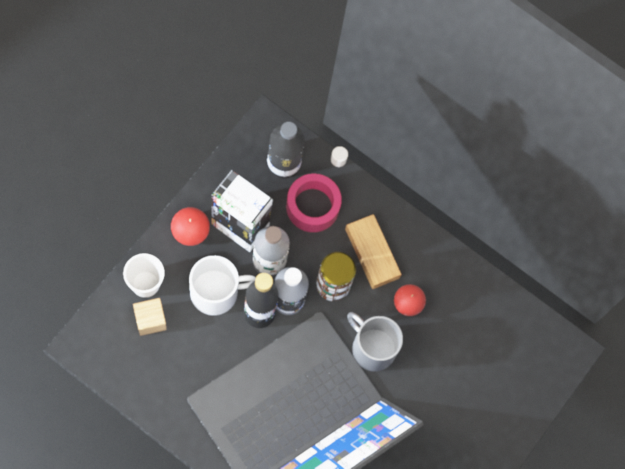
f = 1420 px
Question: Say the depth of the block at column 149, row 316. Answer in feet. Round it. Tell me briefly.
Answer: 9 feet.

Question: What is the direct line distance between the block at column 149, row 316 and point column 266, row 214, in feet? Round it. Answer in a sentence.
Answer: It's about 1 foot.

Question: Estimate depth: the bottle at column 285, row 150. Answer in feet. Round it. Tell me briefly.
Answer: Somewhere near 9 feet.

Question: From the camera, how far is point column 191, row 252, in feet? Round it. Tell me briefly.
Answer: Around 9 feet.

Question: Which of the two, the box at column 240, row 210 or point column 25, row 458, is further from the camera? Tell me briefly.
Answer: point column 25, row 458

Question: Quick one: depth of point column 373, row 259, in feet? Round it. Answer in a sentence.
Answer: It's 9 feet away.

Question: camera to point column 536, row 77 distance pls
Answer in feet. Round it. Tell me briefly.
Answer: Somewhere near 9 feet.

